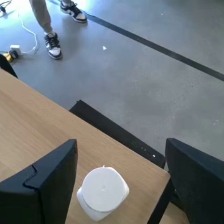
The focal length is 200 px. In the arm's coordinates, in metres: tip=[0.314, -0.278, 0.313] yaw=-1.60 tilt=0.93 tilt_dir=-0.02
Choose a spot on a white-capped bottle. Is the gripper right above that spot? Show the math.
White-capped bottle: at (103, 190)
Where the gripper would land: (118, 184)
Gap right in the picture ~ -0.013 m
Gap up in the picture ~ -0.005 m
Picture right, in the arm's axes = (cos(yaw), sin(yaw)) = (cos(-1.60), sin(-1.60)) = (-0.029, -1.000)
Picture up, in the arm's axes = (-sin(yaw), cos(yaw)) = (1.000, -0.029)
Move = gap right * picture right + gap up * picture up = -0.013 * (-0.029, -1.000) + (-0.005) * (1.000, -0.029) = (-0.005, 0.013) m
New position = tip + move = (0.314, -0.278) + (-0.005, 0.013) = (0.309, -0.265) m
Distance to move = sqrt((-0.005)**2 + 0.013**2) = 0.014 m
Lined up (within 0.02 m)? 0.014 < 0.02, so yes
